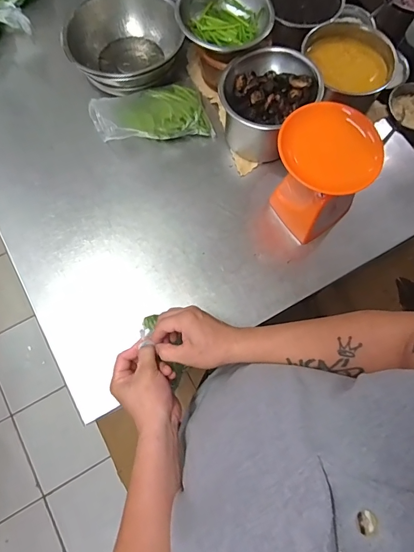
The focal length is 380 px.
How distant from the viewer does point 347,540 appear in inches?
7.79

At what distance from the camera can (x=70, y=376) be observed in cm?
63.0

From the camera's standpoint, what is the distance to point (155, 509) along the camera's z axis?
0.421 m

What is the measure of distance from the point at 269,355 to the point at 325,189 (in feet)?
0.821

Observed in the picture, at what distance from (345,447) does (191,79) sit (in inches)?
29.94

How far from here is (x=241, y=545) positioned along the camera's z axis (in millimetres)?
242

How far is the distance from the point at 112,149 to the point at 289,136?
0.361 m

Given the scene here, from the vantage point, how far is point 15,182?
728 mm

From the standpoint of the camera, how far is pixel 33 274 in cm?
67.1

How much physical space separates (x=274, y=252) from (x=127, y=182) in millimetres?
309

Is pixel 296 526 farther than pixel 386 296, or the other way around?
pixel 386 296

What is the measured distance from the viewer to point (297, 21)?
2.388ft

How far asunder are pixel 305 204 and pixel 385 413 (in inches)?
16.80

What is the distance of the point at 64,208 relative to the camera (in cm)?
70.9

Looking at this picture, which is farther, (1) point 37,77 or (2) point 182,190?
(1) point 37,77

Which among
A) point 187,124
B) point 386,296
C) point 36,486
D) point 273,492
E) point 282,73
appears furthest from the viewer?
point 386,296

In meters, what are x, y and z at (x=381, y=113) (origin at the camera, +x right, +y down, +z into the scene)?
(0.365, -0.340, 0.771)

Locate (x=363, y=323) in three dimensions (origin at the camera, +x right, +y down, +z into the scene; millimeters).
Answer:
(187, 56, 443)

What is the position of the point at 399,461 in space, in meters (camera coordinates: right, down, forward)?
(0.112, 0.107, 0.216)

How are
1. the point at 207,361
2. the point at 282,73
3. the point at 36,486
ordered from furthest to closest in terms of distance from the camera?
the point at 36,486, the point at 282,73, the point at 207,361

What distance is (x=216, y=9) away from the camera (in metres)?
0.709

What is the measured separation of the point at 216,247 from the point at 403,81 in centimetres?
55.8

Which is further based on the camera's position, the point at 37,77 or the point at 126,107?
the point at 37,77
